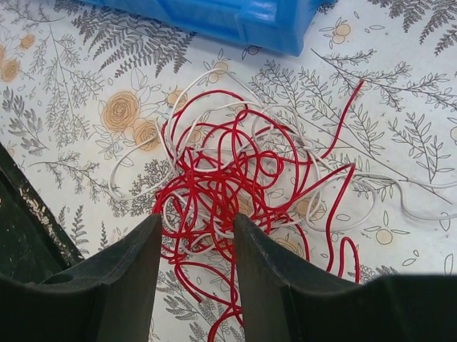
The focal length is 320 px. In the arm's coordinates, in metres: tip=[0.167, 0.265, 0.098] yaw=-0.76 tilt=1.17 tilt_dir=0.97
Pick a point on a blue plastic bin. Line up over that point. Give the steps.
Blue plastic bin: at (270, 16)
Spot straight below the gripper: (241, 236)
Error right in the picture ≈ 0.038 m
Error up in the picture ≈ 0.126 m
Picture right, in the arm's axes = (cos(yaw), sin(yaw)) = (cos(-0.76), sin(-0.76)) = (0.725, -0.689)
Picture up, in the arm's axes = (-sin(yaw), cos(yaw)) = (0.689, 0.725)
Move = error right × picture right + error up × picture up = 0.038 × (0.725, -0.689) + 0.126 × (0.689, 0.725) = (0.114, 0.065) m
New position = tip + move = (0.167, 0.265) + (0.114, 0.065) = (0.281, 0.330) m
Length of the move = √(0.114² + 0.065²) = 0.131 m
Lined up before the move (within 0.02 m)? 0.131 ≥ 0.02, so no
